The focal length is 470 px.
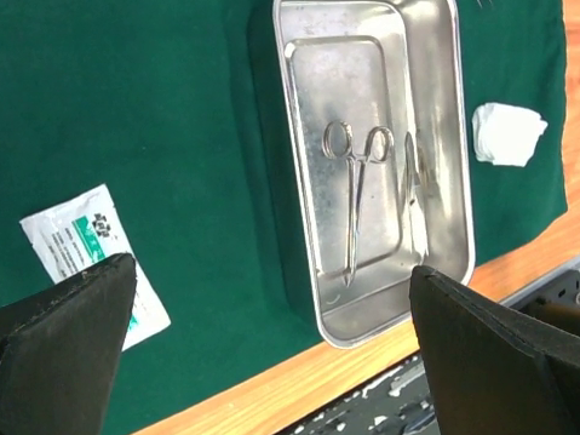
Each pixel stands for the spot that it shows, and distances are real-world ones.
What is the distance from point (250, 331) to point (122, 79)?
0.178 m

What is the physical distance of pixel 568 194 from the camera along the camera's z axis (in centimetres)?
54.8

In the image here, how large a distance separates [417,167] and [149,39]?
23.6 centimetres

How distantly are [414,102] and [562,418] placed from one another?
0.341 metres

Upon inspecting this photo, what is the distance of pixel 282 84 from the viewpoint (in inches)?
10.64

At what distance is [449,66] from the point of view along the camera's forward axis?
1.159ft

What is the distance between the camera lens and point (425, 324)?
0.135 meters

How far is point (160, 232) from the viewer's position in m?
0.279

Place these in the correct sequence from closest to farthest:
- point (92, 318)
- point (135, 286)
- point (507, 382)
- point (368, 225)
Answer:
point (507, 382), point (92, 318), point (135, 286), point (368, 225)

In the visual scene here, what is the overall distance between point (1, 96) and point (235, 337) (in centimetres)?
19.6

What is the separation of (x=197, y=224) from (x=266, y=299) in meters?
0.074

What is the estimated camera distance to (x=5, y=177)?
23.0 cm

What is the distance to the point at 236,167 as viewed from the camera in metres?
0.303

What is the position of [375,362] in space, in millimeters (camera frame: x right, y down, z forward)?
(71, 121, 397)

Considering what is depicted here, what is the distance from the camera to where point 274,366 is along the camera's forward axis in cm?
33.8

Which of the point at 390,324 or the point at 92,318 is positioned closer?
the point at 92,318

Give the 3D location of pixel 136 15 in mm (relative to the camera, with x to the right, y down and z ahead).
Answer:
(-86, -113, 258)

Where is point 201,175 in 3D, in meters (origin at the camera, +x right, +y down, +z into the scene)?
(-0.055, -0.026, 0.290)

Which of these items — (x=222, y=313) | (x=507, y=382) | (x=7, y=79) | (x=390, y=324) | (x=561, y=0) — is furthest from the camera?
(x=561, y=0)

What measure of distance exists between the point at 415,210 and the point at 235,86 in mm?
190

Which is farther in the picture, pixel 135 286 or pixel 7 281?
pixel 7 281

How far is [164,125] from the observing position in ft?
0.897

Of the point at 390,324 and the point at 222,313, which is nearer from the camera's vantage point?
the point at 222,313
